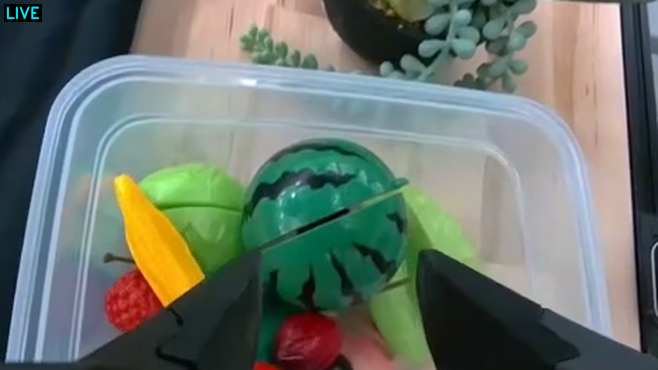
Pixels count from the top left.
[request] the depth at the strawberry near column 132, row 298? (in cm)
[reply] 15
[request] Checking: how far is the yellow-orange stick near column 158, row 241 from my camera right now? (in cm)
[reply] 15
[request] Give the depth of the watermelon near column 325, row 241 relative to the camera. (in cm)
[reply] 14
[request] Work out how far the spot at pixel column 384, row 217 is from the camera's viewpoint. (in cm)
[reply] 15
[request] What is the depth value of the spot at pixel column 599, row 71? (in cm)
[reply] 29
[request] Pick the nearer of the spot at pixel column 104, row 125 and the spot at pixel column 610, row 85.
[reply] spot at pixel column 104, row 125
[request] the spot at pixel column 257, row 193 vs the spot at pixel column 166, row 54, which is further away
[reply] spot at pixel column 166, row 54
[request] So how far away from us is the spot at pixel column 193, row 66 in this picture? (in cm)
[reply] 14
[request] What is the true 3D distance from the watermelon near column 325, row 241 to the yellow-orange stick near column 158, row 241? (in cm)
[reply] 6
